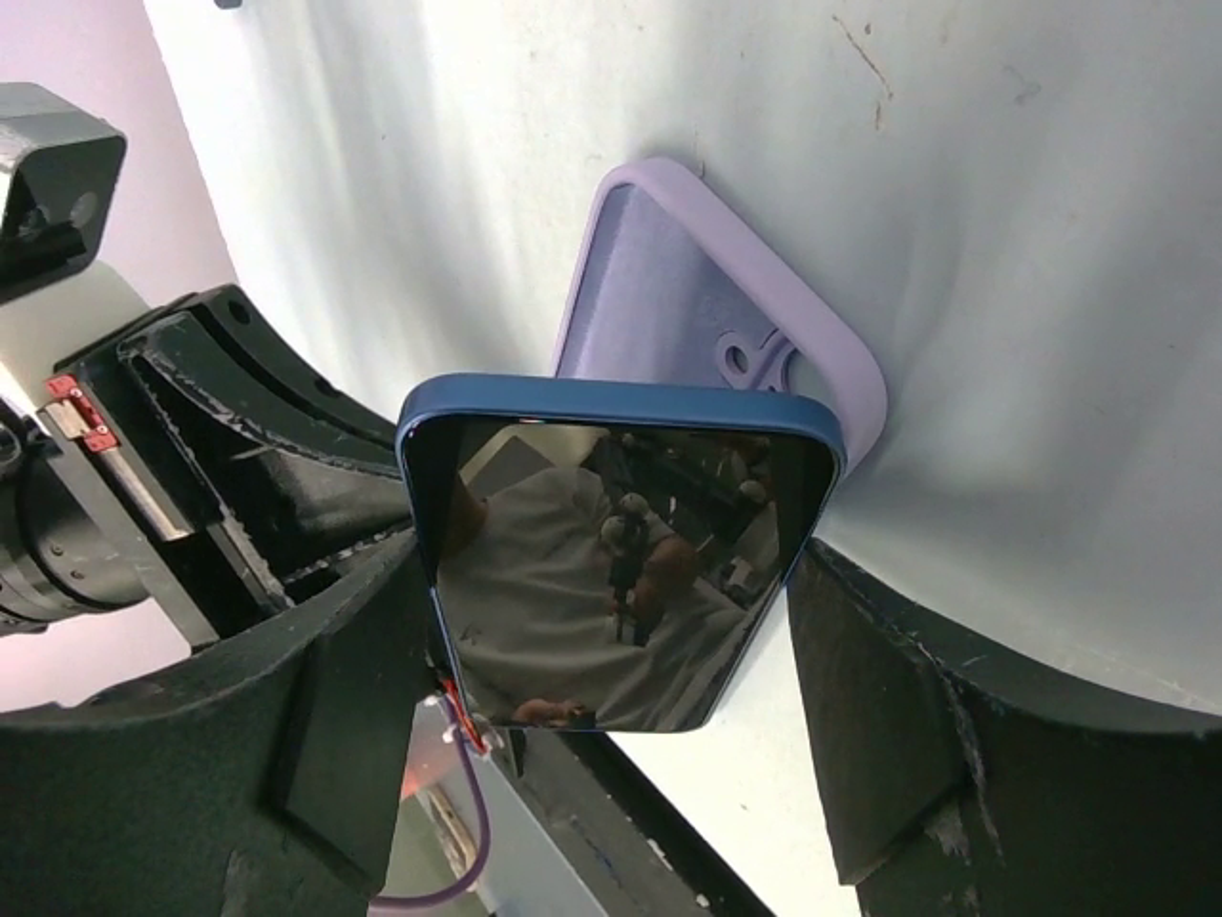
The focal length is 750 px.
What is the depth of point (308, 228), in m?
0.366
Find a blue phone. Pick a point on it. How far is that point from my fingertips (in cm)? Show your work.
Where the fingertips would meet: pixel (601, 540), depth ≈ 14.9 cm
Blue phone: pixel (613, 530), depth ≈ 13.3 cm
Ahead = object depth - fingertip depth = 13.3 - 14.9 = -1.6 cm
Right of the fingertips ≈ 0.2 cm
Down from the fingertips ≈ -0.4 cm
Straight-line distance = √(ahead² + right² + down²) = √((-1.6)² + 0.2² + (-0.4)²) = 1.7 cm
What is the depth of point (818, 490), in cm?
12.3
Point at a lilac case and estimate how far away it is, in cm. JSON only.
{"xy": [680, 300], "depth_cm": 16.5}
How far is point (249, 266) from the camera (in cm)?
50.2
